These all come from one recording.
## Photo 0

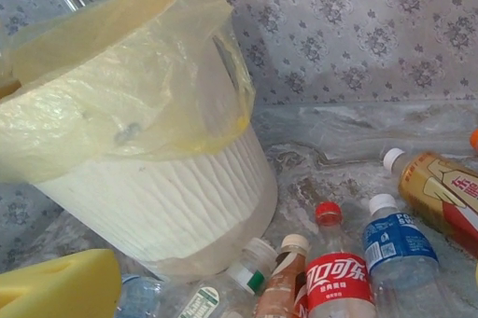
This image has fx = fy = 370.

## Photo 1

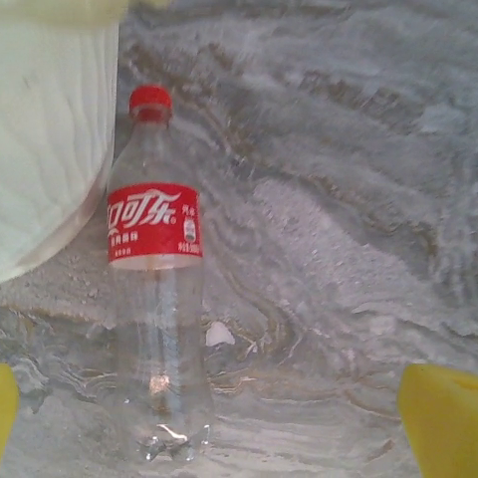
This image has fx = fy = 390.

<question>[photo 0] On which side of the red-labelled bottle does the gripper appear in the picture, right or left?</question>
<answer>left</answer>
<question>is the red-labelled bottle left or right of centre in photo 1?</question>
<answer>left</answer>
